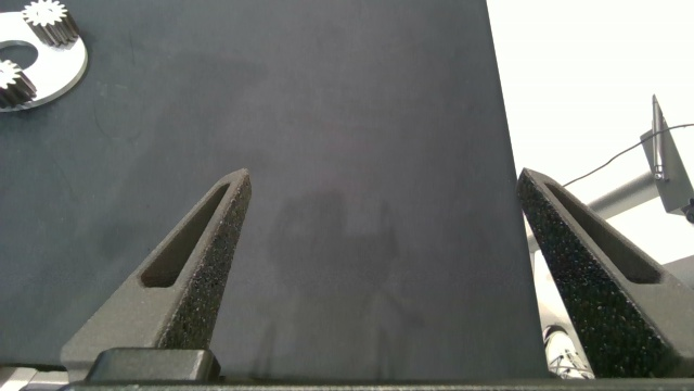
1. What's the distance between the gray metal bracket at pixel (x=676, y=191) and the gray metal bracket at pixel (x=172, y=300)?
Close to 778 mm.
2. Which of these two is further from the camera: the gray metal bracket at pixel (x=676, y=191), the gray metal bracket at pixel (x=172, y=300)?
The farther one is the gray metal bracket at pixel (x=676, y=191).
